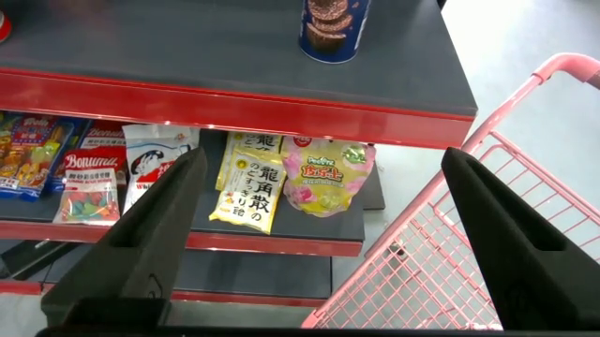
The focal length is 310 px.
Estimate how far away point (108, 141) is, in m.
0.693
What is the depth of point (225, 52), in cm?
31.1
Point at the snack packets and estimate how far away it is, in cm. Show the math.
Position in the image: (250, 183)
Opposite edges: (240, 224), (260, 150)
Size in pixels = √((260 − 240)² + (224 − 150)²) = 77 px
Actual size ≈ 17.7 cm
Depth = focal length × actual size ÷ size in pixels = 310 × 17.7 ÷ 77 = 71.3 cm
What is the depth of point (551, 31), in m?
2.279
